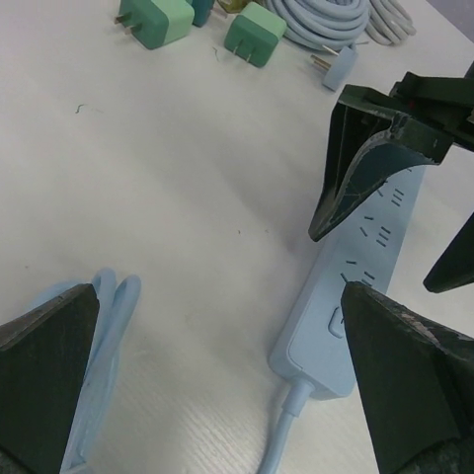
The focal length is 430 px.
* **the plug at pixel [155, 20] offset from gripper (L/R):** Left: 49 mm.
* **jaw tips to the plug at pixel [155, 20] forward along the gripper's axis:** 252 mm.
* **jaw tip to the light blue power strip at pixel [361, 246] distance:** 158 mm.
